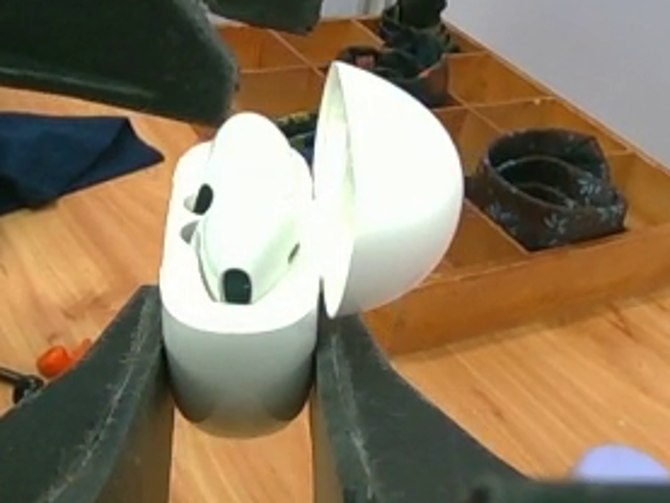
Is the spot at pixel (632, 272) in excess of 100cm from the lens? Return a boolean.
False
